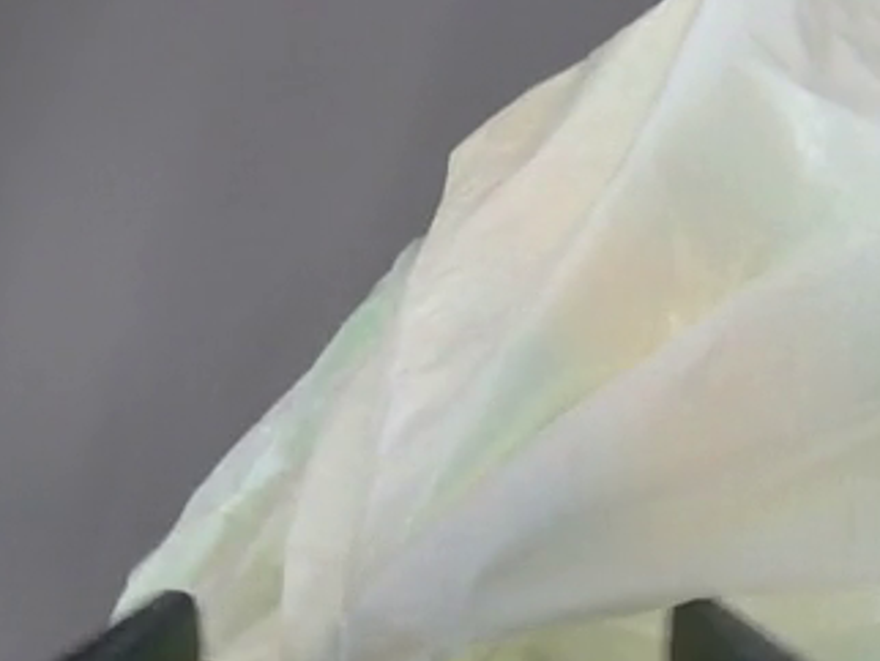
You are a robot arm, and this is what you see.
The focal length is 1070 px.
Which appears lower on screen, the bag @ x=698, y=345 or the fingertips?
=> In the picture, the fingertips appear lower than the bag @ x=698, y=345.
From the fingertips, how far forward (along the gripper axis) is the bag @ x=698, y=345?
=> 3.7 cm or so.
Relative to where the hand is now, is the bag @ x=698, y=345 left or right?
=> I'm going with right.
